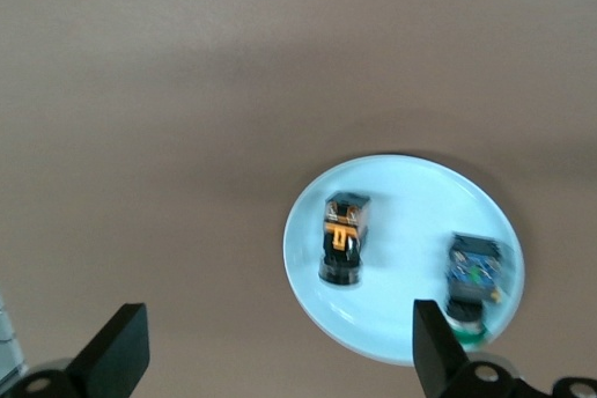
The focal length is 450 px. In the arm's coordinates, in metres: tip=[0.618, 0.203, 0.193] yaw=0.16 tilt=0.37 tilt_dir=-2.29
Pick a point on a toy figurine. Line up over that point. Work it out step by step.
Toy figurine: pixel (345, 216)
Spot straight below the gripper: (371, 141)
Error right in the picture ~ -0.013 m
Error up in the picture ~ -0.047 m
Picture right, in the arm's axes = (cos(yaw), sin(yaw)) = (cos(0.16), sin(0.16)) = (0.987, 0.159)
Picture up, in the arm's axes = (-sin(yaw), cos(yaw)) = (-0.159, 0.987)
Move = error right * picture right + error up * picture up = -0.013 * (0.987, 0.159) + (-0.047) * (-0.159, 0.987) = (-0.005, -0.048) m
Target = tip + move = (0.618, 0.203) + (-0.005, -0.048) = (0.613, 0.155) m
Distance to move = sqrt((-0.005)**2 + (-0.048)**2) = 0.048 m
Already lined up (within 0.02 m)? 0.048 >= 0.02, so no
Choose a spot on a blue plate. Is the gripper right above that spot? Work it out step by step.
Blue plate: pixel (425, 204)
Spot straight below the gripper: (371, 141)
Error right in the picture ~ 0.043 m
Error up in the picture ~ -0.047 m
Picture right, in the arm's axes = (cos(yaw), sin(yaw)) = (cos(0.16), sin(0.16)) = (0.987, 0.159)
Picture up, in the arm's axes = (-sin(yaw), cos(yaw)) = (-0.159, 0.987)
Move = error right * picture right + error up * picture up = 0.043 * (0.987, 0.159) + (-0.047) * (-0.159, 0.987) = (0.050, -0.040) m
Target = tip + move = (0.618, 0.203) + (0.050, -0.040) = (0.668, 0.163) m
Distance to move = sqrt(0.050**2 + (-0.040)**2) = 0.064 m
Lined up (within 0.02 m)? 0.064 >= 0.02, so no
